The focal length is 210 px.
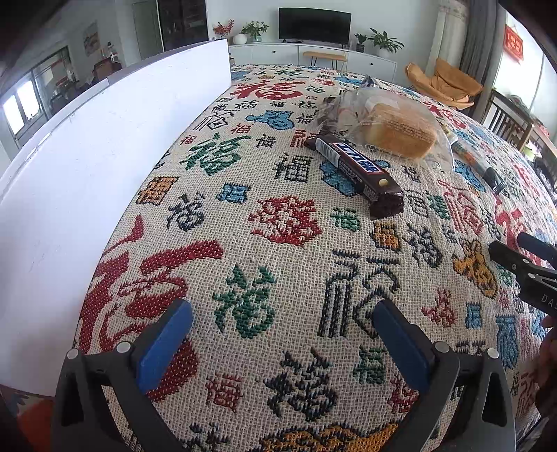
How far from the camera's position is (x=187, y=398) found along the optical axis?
0.081m

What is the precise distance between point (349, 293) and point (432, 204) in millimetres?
120

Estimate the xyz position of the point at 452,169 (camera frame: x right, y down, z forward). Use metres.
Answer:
(0.209, -0.086, 0.190)

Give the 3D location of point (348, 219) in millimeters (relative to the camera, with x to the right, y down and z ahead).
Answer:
(47, -14, 145)

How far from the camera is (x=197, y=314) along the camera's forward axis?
0.353ft

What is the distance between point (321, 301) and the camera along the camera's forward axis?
0.113 metres

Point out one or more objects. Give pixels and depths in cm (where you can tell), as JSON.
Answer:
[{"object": "white board", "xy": [87, 174]}, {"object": "bagged bread", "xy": [393, 129], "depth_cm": 16.2}, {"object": "chocolate bar", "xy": [355, 170], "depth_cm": 14.9}]

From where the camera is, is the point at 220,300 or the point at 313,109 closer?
the point at 220,300

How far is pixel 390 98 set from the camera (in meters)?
0.164

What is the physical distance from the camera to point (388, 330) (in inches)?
3.38

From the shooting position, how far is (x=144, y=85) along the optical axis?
12.4 cm

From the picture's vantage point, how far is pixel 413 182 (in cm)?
17.0

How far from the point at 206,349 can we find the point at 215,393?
24 mm

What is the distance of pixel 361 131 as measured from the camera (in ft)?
0.625

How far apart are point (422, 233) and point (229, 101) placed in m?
0.304

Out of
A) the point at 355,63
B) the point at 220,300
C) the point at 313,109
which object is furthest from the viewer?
the point at 355,63

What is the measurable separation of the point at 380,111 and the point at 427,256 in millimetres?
135

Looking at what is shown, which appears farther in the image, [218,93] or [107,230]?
[218,93]
